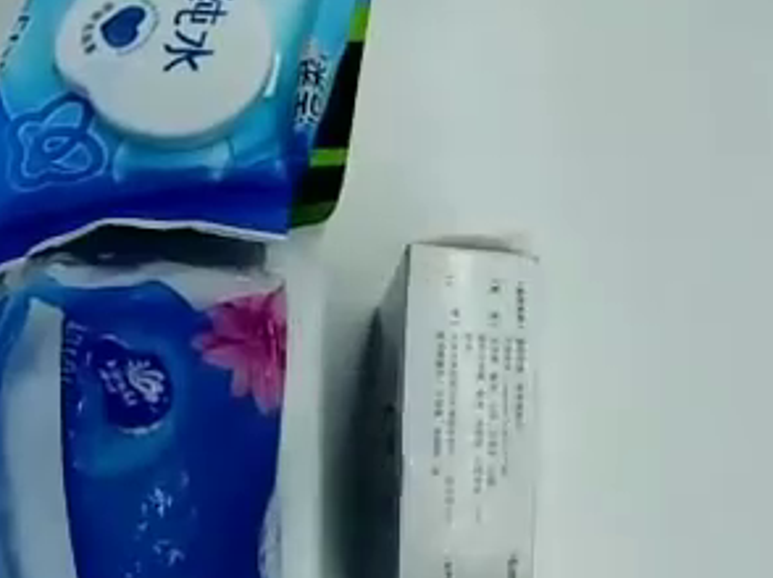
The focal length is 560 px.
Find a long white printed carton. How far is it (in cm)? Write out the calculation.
Location: (458, 487)
Edges: (390, 513), (532, 513)
Size in the image = 532 − 390 = 142 px
Physical size ≈ 2.7 cm
Depth = focal length × physical size ÷ size in the image = 560 × 2.7 ÷ 142 = 10.6 cm
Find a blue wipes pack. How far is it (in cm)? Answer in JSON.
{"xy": [187, 27], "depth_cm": 12.4}
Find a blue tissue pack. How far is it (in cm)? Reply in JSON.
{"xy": [109, 487], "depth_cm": 9.2}
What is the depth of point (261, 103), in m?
0.130
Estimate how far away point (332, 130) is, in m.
0.152
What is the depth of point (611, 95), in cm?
19.1
